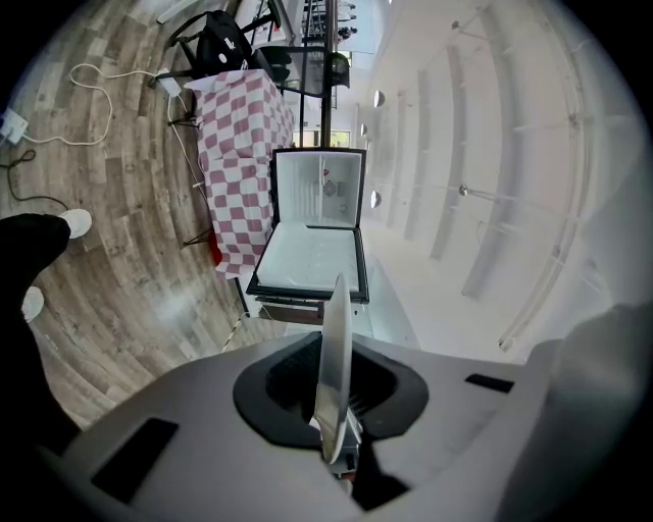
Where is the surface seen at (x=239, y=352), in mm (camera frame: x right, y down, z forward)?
(-47, 50, 69)

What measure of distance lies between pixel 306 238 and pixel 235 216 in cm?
39.7

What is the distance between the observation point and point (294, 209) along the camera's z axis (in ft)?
3.236

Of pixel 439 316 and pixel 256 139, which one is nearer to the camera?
pixel 256 139

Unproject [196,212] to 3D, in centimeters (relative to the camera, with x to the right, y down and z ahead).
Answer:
(-105.3, -38.0, 100.5)

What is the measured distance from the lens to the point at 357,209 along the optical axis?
2.534ft

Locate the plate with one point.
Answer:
(336,368)

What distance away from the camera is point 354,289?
0.540m

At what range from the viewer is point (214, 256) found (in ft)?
4.197

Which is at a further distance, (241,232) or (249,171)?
(241,232)

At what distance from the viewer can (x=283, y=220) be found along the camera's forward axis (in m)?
0.848

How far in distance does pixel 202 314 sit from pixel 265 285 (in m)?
1.136

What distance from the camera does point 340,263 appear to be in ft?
2.067

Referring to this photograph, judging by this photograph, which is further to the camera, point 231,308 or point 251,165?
point 231,308

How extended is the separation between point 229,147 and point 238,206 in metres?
0.297

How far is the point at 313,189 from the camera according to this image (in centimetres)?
92.3

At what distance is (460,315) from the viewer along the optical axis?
6.651ft

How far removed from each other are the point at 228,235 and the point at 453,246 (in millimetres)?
3873
